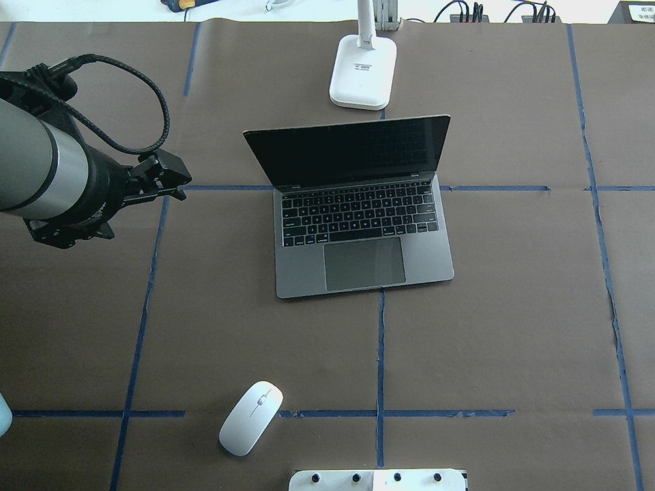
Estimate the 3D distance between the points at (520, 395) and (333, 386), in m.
0.300
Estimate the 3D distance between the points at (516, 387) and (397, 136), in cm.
49.4
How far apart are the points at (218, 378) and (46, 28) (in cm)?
86.6
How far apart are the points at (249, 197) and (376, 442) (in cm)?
48.8
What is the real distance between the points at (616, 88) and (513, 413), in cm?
68.5
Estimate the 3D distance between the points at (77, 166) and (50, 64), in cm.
10.8
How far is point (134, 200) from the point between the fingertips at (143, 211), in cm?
8.9
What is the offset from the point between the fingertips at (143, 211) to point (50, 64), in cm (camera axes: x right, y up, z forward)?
0.0, 11.5, -15.0
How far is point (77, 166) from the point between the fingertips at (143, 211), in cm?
19.1
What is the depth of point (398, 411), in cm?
75.9
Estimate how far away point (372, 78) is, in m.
0.962
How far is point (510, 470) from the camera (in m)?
0.731
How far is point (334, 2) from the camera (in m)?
1.202
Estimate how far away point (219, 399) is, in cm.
76.2
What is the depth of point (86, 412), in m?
0.750
